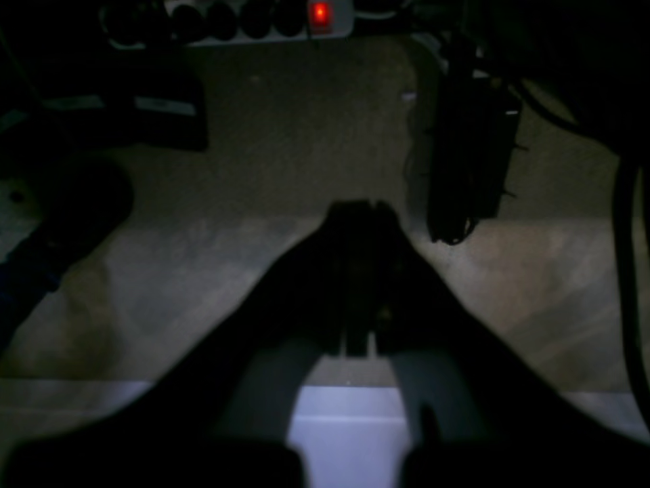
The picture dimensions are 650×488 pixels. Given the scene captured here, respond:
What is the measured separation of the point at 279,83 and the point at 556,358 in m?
0.988

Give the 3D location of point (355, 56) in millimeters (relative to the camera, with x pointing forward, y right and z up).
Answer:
(560, 47, 285)

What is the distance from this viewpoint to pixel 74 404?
3.951ft

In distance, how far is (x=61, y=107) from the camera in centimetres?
59.9

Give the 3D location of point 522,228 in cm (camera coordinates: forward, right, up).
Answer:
(73.0, 40.7, 3.2)

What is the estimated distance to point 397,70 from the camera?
22.25 inches

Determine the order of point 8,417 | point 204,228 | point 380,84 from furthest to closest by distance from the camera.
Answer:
point 8,417
point 204,228
point 380,84

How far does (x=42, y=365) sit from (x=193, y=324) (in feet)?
1.957

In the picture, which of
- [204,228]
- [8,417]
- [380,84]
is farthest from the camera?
[8,417]

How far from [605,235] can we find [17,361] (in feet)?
5.438

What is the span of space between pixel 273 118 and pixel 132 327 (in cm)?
73.4

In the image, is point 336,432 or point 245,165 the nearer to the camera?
point 245,165

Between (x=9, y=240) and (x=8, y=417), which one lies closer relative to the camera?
(x=9, y=240)

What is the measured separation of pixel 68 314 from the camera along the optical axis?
1.026 m

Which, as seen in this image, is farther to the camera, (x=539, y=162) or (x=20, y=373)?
(x=20, y=373)

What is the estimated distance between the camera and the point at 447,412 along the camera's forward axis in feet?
0.215

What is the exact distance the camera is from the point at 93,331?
41.86 inches

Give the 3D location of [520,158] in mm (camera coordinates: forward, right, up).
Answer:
(639, 353, 154)

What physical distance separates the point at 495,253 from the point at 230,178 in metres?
0.571

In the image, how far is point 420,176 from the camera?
0.670m

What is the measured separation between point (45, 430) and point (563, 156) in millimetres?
1570

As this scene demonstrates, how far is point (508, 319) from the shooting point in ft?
2.930

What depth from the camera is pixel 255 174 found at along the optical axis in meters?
0.707
